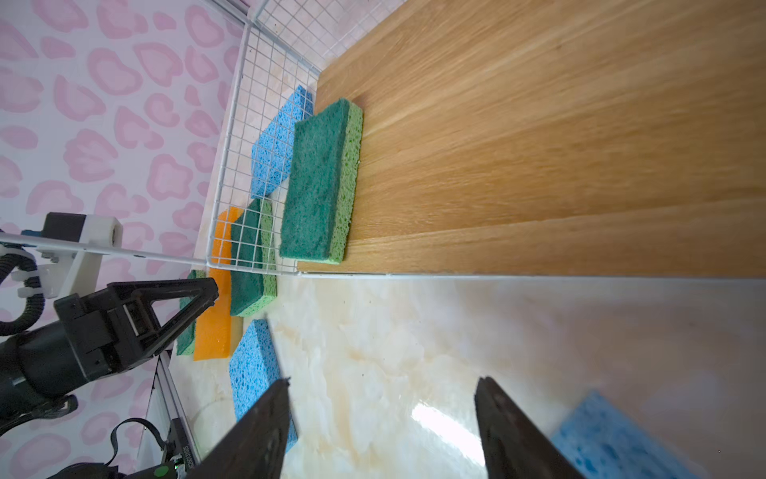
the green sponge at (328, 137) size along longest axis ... 11.5 centimetres.
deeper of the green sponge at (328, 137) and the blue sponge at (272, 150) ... The blue sponge.
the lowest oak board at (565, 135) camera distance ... 11.5 centimetres.
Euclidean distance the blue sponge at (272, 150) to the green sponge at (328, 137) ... 11.8 centimetres.
